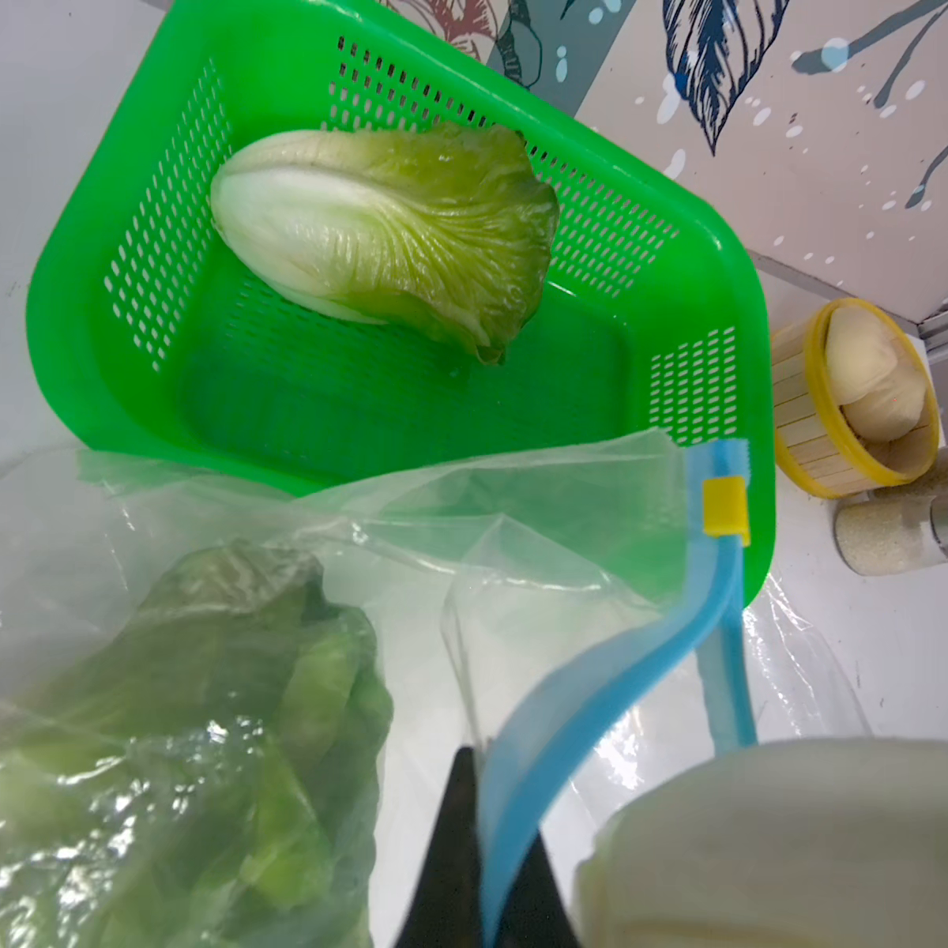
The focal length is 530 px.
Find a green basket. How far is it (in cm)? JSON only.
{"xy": [192, 370], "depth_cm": 29.5}
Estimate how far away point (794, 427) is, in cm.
45.9
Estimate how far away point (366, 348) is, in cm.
34.2
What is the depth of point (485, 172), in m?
0.291
